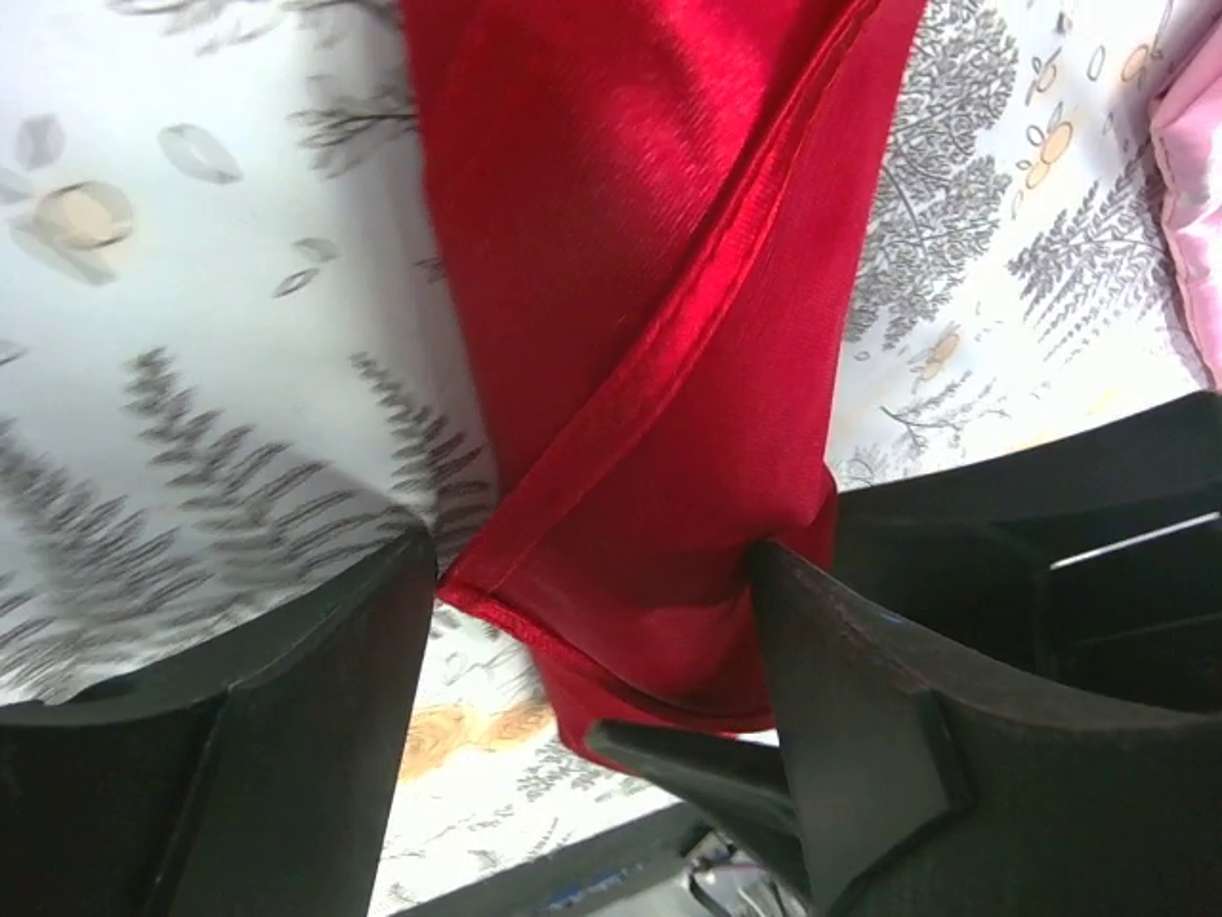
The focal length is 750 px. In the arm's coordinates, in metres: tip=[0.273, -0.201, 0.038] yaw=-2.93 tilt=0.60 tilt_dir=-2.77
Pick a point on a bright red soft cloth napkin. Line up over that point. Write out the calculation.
Bright red soft cloth napkin: pixel (652, 170)
Where the gripper would land: (589, 556)
Gap right in the image ≈ 0.009 m
Gap up in the image ≈ 0.077 m
Image right, in the arm's axes = (cos(yaw), sin(yaw)) = (cos(-2.93), sin(-2.93)) = (-0.978, -0.210)
Image up, in the arm's axes = (-sin(yaw), cos(yaw)) = (0.210, -0.978)
Move = gap right · image right + gap up · image up = 0.009 · (-0.978, -0.210) + 0.077 · (0.210, -0.978) = (0.007, -0.077) m
New position = tip + move = (0.273, -0.201) + (0.007, -0.077) = (0.280, -0.278) m
Distance to move = √(0.007² + (-0.077)²) = 0.077 m
Lined up to begin with (within 0.02 m)? 0.077 ≥ 0.02, so no
